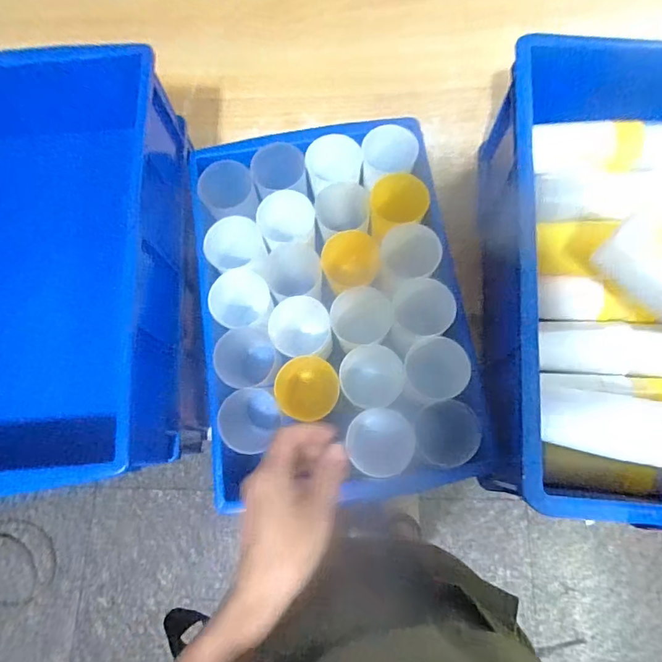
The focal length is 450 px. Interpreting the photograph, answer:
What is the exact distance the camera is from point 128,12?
0.70 m

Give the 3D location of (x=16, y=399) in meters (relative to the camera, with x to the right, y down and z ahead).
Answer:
(-0.323, 0.071, 0.466)

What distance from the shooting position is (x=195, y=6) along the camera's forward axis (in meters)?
0.70

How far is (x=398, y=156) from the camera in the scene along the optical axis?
516 mm

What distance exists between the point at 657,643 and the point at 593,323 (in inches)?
43.78

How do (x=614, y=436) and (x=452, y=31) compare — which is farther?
(x=452, y=31)

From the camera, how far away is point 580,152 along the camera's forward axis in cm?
49.4

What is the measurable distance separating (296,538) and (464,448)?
0.20 m

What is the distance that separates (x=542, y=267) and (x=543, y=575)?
40.75 inches

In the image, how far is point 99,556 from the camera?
1.20 meters

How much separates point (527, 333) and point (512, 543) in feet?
3.35

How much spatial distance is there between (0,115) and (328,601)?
0.59 meters

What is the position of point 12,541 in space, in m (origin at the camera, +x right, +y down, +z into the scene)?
(-0.843, 0.557, 1.196)

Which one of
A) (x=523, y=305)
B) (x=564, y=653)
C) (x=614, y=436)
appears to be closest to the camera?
(x=523, y=305)

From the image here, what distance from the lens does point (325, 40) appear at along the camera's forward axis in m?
0.67

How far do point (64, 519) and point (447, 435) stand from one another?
122.3cm

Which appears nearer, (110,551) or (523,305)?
(523,305)

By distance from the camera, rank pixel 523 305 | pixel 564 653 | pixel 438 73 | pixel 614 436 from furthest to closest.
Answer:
pixel 564 653, pixel 438 73, pixel 614 436, pixel 523 305

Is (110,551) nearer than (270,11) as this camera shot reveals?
No

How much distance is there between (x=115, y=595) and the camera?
1.18 meters

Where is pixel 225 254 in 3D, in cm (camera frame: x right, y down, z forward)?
(-11.5, -8.4, 49.6)

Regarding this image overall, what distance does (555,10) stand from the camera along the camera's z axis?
65.7 centimetres

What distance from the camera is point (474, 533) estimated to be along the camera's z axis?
1225mm
